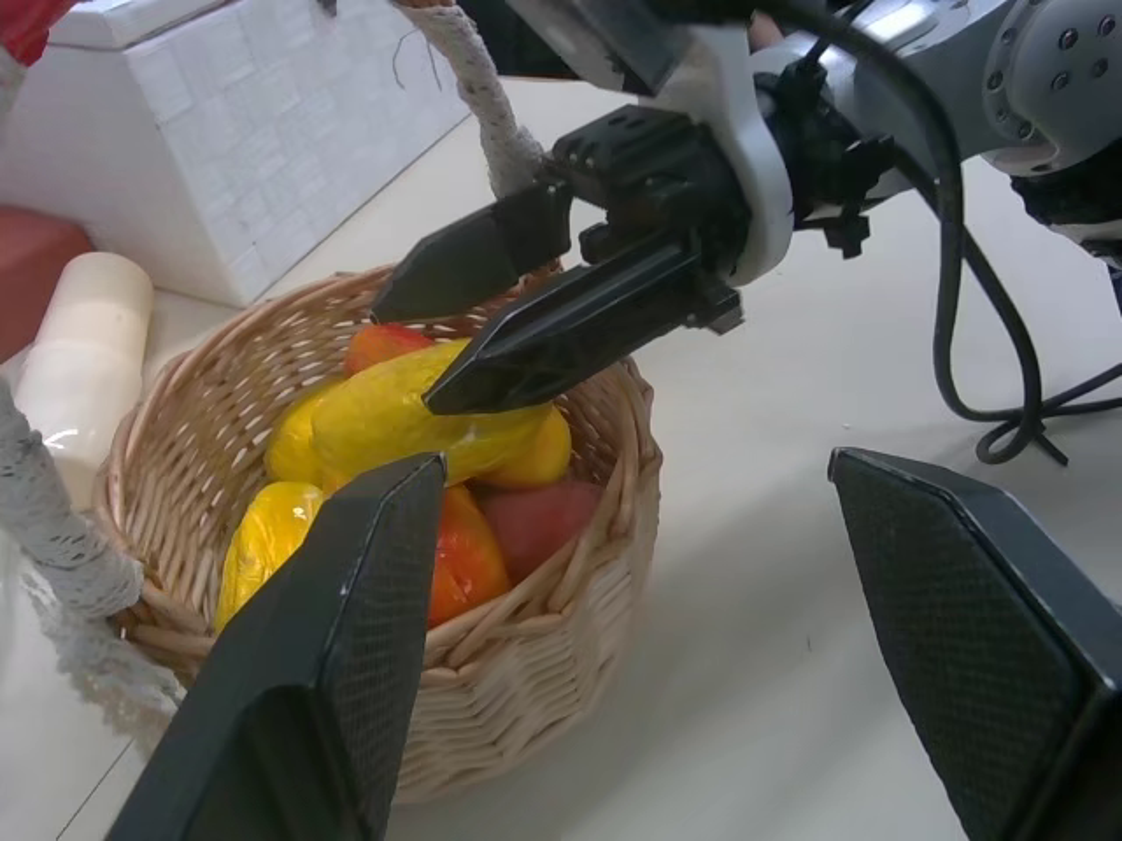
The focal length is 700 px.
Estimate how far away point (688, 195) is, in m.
0.17
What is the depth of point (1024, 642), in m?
0.06
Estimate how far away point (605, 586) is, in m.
0.20
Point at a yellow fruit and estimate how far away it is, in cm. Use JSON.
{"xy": [539, 465], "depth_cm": 24.4}
